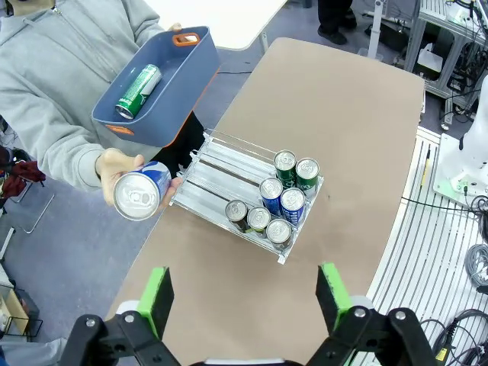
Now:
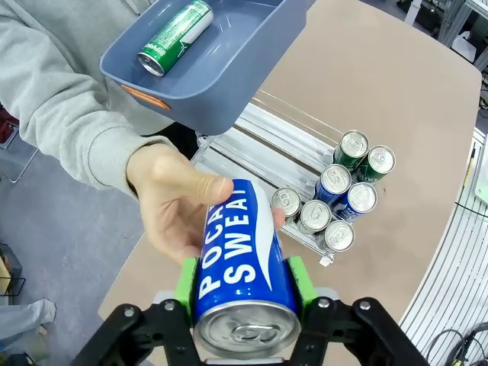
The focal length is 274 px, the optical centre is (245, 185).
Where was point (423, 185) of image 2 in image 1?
[366, 188]
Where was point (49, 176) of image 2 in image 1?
[61, 226]
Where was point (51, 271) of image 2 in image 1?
[66, 312]
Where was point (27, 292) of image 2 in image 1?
[44, 333]
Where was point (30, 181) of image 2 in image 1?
[43, 232]
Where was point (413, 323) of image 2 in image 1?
hidden
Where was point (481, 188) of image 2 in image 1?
[440, 184]
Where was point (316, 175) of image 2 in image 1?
hidden
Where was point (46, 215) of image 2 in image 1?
[60, 261]
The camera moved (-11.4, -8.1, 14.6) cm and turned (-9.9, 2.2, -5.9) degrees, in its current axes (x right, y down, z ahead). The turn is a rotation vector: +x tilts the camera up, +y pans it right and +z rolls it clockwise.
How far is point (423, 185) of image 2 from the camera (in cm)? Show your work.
In image 1: (366, 188)
Lens distortion: too large to triangulate
Depth ~ 54.8 cm
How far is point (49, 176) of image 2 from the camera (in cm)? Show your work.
In image 1: (61, 226)
Lens distortion: too large to triangulate
Depth ~ 172.0 cm
